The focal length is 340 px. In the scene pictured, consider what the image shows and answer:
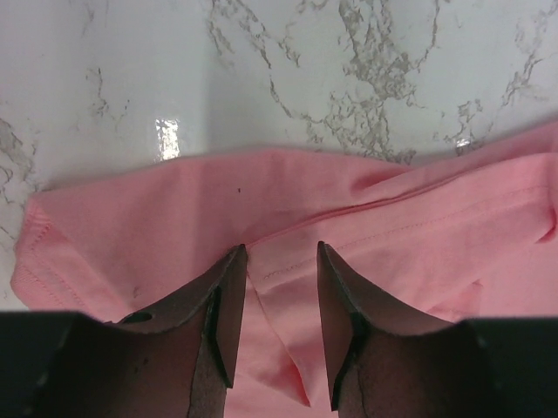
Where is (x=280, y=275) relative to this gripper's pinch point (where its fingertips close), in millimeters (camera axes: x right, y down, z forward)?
(0, 12, 10)

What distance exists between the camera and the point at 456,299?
0.184m

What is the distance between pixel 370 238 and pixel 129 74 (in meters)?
0.125

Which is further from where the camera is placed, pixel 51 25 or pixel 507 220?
pixel 507 220

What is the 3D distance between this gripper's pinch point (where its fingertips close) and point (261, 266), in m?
0.014

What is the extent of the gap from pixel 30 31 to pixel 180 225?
92mm

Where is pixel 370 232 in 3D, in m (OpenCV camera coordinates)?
(0.040, 0.011, 0.159)

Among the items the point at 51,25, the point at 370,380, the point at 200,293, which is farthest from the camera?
the point at 51,25

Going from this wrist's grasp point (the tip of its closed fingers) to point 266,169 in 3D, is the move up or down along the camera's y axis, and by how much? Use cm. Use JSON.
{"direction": "up", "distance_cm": 3.6}

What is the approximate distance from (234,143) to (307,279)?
2.82 inches

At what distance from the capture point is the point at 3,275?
15.6 cm

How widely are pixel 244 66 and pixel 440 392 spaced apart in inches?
5.27

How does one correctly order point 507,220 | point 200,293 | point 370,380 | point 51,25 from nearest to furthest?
1. point 370,380
2. point 200,293
3. point 51,25
4. point 507,220

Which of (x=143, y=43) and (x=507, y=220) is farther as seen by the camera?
(x=507, y=220)

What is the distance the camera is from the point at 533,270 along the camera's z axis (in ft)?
0.637

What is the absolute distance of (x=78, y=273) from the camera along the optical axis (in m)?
0.154

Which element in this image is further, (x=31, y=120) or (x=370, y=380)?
(x=31, y=120)

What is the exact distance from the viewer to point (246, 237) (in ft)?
0.510

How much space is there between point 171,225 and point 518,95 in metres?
0.171

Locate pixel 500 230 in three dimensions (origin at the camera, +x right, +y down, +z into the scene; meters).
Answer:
(0.105, 0.010, 0.164)

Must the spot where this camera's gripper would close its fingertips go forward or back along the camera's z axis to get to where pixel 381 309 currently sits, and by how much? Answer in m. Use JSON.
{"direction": "back", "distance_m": 0.069}

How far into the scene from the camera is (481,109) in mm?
160

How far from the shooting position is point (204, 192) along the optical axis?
148 mm

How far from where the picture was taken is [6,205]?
146mm

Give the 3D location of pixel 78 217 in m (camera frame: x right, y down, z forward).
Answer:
(-0.082, 0.003, 0.136)

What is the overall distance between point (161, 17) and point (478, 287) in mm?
202

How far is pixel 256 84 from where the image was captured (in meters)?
0.144
